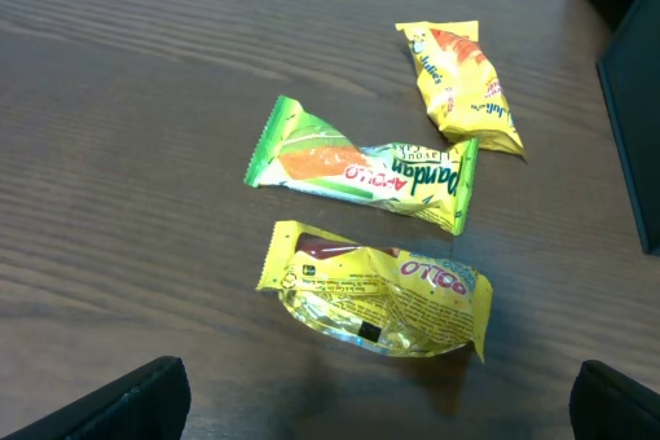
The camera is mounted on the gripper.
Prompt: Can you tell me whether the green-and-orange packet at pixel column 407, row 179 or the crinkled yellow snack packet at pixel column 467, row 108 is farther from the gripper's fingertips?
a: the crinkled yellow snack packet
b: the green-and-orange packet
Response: a: the crinkled yellow snack packet

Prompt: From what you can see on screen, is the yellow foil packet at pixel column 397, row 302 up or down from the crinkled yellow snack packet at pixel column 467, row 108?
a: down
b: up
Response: a: down

